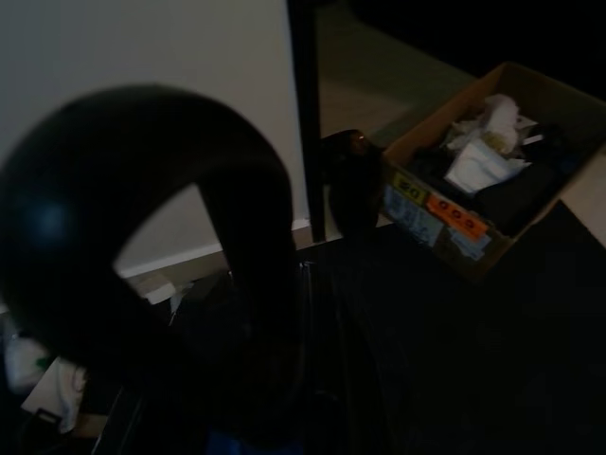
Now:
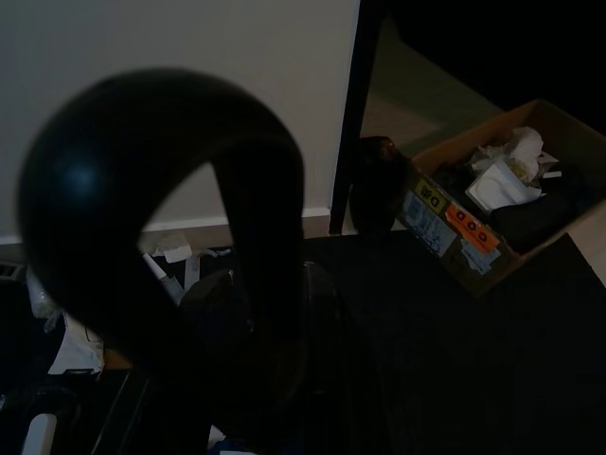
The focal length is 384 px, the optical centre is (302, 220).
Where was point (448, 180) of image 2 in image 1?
[425, 167]
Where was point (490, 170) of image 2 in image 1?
[466, 149]
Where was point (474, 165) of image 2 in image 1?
[451, 144]
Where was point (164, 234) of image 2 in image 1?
[141, 278]
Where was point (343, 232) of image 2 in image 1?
[327, 238]
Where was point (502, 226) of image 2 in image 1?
[488, 208]
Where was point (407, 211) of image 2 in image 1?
[389, 205]
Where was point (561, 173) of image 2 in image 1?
[541, 136]
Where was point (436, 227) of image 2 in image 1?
[421, 218]
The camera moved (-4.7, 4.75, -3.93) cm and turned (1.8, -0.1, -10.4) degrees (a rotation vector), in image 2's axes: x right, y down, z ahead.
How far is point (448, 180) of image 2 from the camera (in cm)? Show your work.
In image 1: (425, 167)
Lens distortion: small
Without the rotation = (425, 167) rotated by (-1.8, 0.1, 10.4) degrees = (432, 202)
Shift in y = 202 - 180 = 22 px
Pixels from centre = 202 - 220 = -18 px
Depth = (focal length × move down - pixels from centre × move ahead) / shift = (384 × 4.75 - (-18) × (-3.93)) / 22 = (1824 - 70.74) / 22 = 1753.26 / 22 = 79.7 cm
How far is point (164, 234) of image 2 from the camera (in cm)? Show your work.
In image 1: (141, 278)
Lens distortion: small
Without the rotation = (141, 278) rotated by (-1.8, 0.1, 10.4) degrees = (132, 260)
Shift in x = 132 - 164 = -32 px
Pixels from centre = 132 - 302 = -170 px
Depth = (focal length × move right - pixels from centre × move ahead) / shift = (384 × (-4.7) - (-170) × (-3.93)) / (-32) = (-1804.8 - 668.1) / (-32) = -2472.9 / (-32) = 77.3 cm
